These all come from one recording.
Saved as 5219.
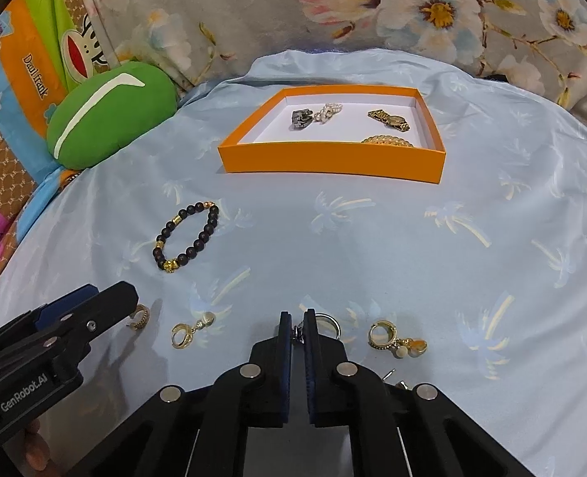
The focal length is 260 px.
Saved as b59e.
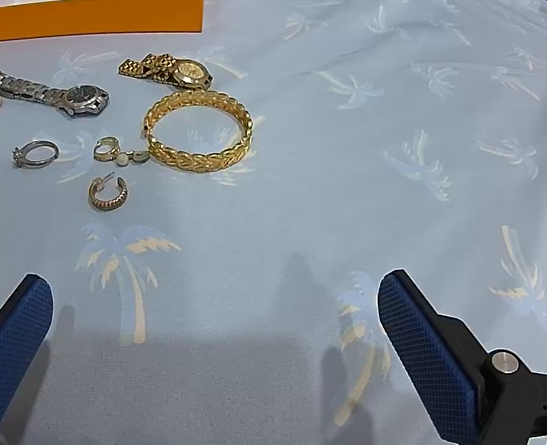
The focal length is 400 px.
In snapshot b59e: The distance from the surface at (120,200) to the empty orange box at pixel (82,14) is 7.2in.
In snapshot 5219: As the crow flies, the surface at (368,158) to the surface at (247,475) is 8.9in.
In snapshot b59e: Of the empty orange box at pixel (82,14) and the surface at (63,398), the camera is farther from the empty orange box at pixel (82,14).
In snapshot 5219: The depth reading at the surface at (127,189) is 11.3in.
